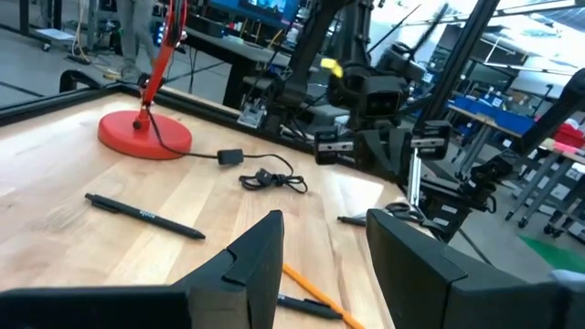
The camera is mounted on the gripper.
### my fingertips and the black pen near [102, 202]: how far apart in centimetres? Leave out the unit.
33.2

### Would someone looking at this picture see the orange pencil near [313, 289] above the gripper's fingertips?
no

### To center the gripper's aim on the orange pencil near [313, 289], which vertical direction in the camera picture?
down

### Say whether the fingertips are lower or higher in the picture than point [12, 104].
lower

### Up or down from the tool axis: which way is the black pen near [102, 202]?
down

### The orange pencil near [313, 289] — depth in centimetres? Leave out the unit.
33.7

